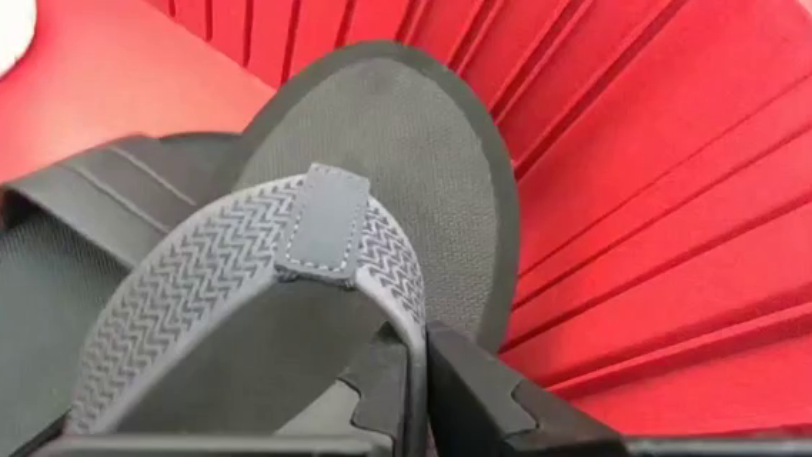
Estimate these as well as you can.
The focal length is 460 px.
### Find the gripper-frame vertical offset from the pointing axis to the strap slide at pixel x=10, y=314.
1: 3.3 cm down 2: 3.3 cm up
1

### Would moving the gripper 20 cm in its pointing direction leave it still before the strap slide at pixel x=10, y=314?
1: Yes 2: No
2

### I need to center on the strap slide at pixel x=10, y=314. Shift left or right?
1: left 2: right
1

